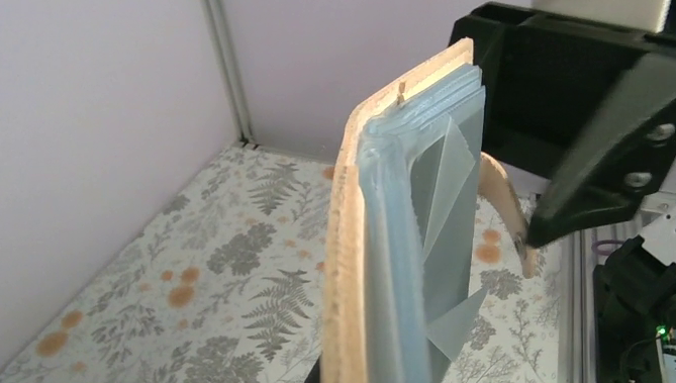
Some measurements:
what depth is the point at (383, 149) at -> 7.5 centimetres
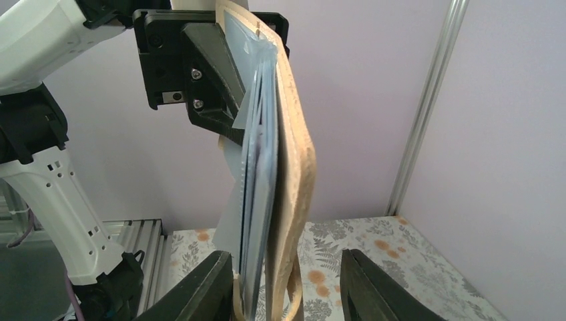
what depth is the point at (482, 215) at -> 66.7 centimetres
